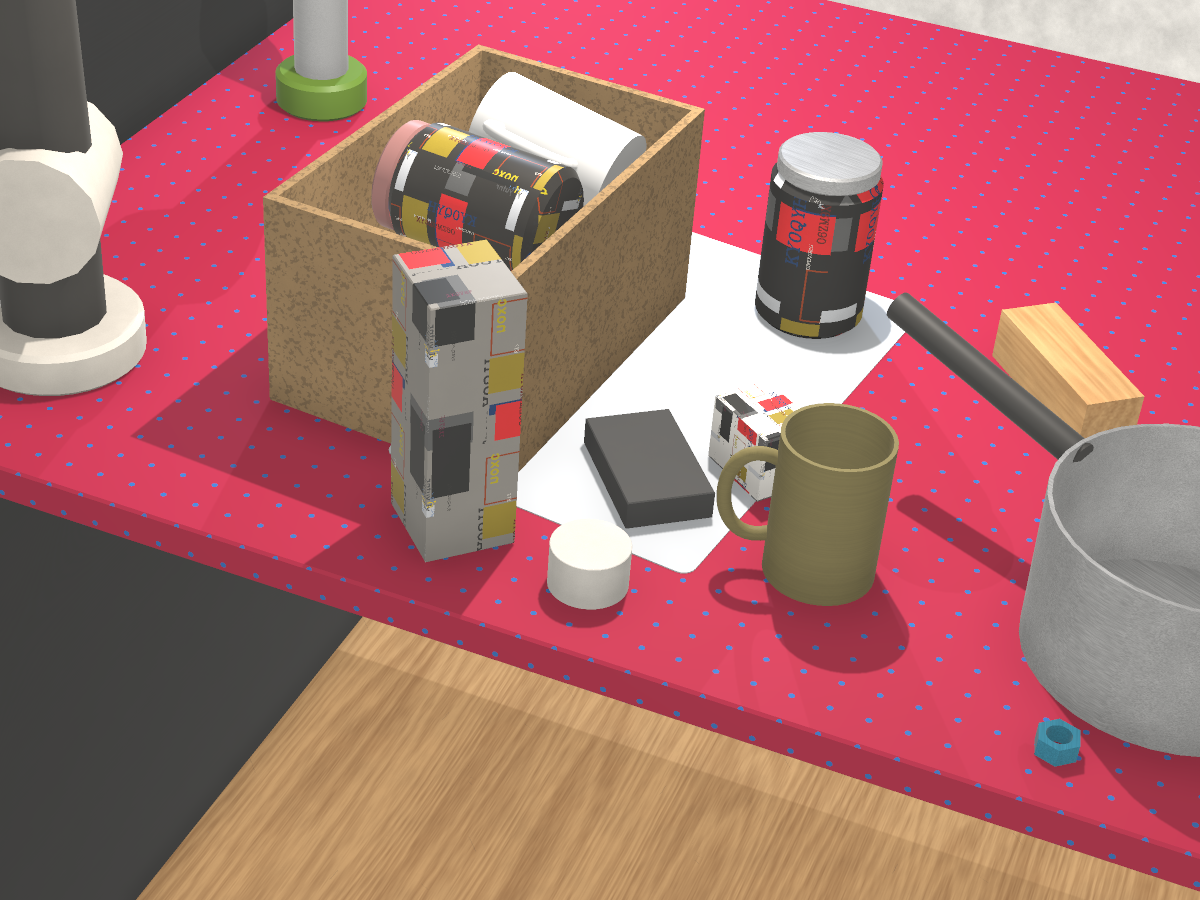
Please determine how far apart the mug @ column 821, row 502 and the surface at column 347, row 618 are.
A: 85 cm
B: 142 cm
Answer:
B: 142 cm
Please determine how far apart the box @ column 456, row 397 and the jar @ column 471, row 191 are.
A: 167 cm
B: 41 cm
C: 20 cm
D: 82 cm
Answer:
C: 20 cm
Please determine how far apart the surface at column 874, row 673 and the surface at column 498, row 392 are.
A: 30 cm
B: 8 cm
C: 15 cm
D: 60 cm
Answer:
A: 30 cm
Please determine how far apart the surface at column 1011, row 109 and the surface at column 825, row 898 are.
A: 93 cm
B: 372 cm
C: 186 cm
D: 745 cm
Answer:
A: 93 cm
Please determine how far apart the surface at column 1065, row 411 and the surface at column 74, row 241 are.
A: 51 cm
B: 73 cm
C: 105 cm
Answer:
B: 73 cm
